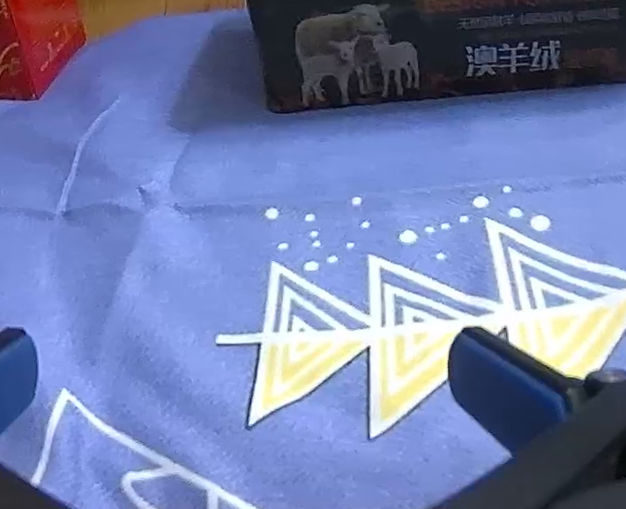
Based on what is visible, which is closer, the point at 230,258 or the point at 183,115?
the point at 230,258

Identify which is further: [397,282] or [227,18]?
[227,18]

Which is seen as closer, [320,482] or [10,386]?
[10,386]

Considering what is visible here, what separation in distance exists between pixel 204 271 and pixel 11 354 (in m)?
0.129

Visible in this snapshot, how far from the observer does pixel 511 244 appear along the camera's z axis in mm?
236

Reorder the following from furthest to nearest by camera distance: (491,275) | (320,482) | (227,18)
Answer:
(227,18)
(491,275)
(320,482)

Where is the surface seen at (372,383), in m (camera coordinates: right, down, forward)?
(0.019, 0.040, 0.203)

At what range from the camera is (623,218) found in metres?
0.234

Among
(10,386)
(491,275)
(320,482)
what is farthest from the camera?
(491,275)

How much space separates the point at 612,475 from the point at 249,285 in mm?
171

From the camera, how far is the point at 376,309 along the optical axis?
0.225 m

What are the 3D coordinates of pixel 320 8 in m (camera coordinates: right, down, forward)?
(0.005, -0.115, 0.295)

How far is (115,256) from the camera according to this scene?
25.7 centimetres

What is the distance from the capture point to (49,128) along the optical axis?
0.339m

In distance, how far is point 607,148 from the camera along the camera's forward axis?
0.268 metres

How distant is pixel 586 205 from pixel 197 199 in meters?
0.161

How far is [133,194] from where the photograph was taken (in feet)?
0.929

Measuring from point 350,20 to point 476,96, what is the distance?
75 mm

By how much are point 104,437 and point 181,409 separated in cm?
2.6

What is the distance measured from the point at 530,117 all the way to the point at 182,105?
182 mm

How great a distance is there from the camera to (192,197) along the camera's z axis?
0.915 feet

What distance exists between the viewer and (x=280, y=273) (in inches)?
9.53

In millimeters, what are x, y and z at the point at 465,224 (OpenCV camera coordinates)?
(58, -11, 247)
